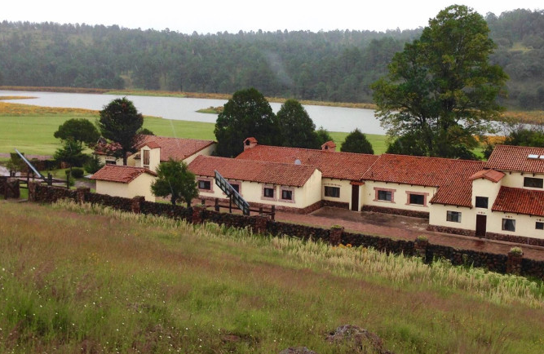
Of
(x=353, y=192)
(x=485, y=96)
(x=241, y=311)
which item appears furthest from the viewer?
(x=485, y=96)

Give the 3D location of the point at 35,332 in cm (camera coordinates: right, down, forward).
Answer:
(-348, 228, 868)

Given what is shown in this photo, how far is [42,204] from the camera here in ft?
103

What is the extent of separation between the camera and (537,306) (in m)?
18.1

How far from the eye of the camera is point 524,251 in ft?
94.1

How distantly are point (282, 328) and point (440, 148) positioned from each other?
1416 inches

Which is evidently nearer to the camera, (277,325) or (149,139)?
(277,325)

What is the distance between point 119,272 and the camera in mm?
12764

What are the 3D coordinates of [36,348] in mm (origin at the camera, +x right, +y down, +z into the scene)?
(-3258, 2372, 8166)

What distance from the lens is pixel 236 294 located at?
1271cm

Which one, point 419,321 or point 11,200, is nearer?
point 419,321

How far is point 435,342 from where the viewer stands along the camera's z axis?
1107 cm

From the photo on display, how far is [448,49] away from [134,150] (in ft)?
85.5

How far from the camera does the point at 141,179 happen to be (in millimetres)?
35635

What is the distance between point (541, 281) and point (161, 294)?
16.8 metres

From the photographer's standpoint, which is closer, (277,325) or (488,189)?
(277,325)

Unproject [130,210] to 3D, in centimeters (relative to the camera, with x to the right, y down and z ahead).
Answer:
(-748, 174, 3095)

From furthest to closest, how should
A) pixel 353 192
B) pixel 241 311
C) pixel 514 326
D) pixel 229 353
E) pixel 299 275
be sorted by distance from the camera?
pixel 353 192 → pixel 299 275 → pixel 514 326 → pixel 241 311 → pixel 229 353

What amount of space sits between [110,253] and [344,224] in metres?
19.4

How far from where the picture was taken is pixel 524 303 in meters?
18.1

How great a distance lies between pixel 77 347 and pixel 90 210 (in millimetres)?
21936

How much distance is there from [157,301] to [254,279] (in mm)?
4317

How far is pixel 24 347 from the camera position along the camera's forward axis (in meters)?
8.15
